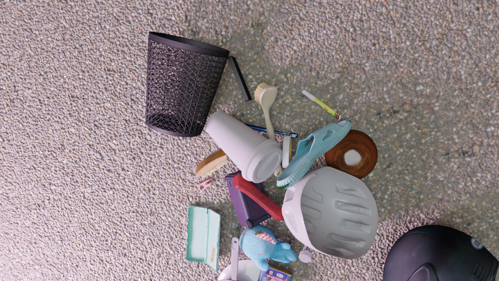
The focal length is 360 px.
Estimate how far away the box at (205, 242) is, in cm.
112.4
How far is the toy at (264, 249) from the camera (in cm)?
105.2
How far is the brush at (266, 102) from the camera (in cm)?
102.4
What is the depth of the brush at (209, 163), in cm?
108.7
